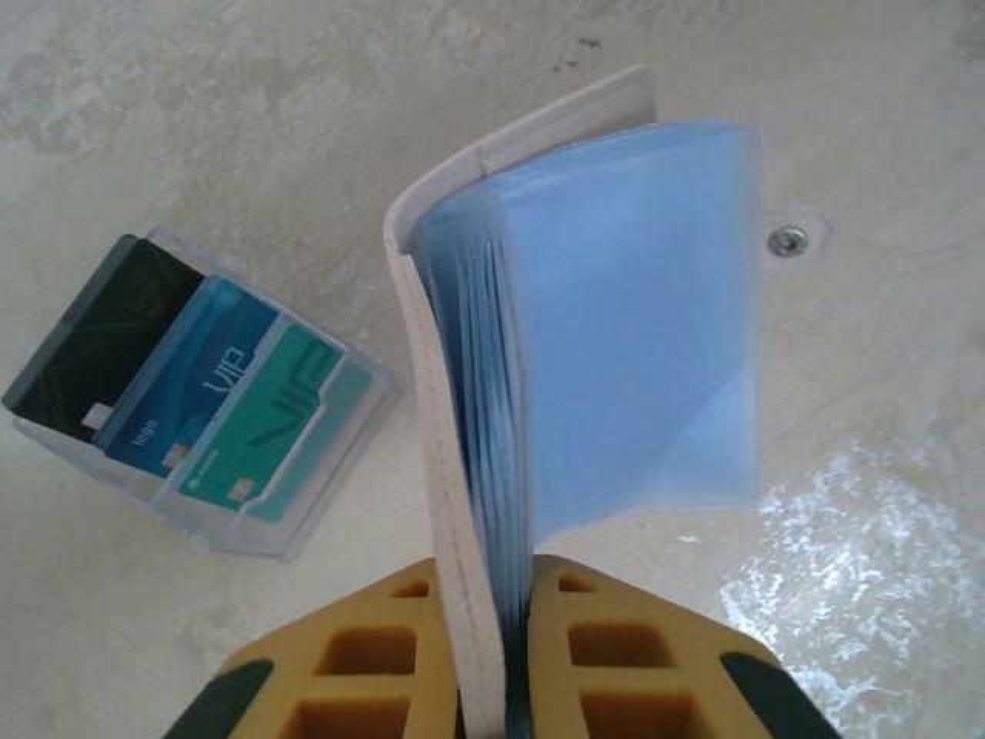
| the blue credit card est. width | 3.6 cm. |
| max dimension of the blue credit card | 8.7 cm. |
